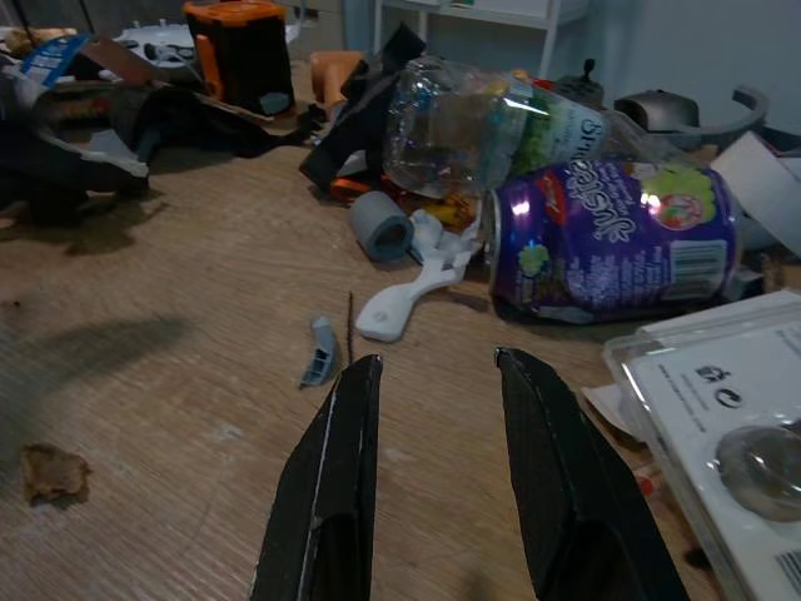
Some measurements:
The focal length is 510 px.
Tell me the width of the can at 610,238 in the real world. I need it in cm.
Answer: It's about 10.2 cm across.
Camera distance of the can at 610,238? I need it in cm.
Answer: Maybe 21.5 cm.
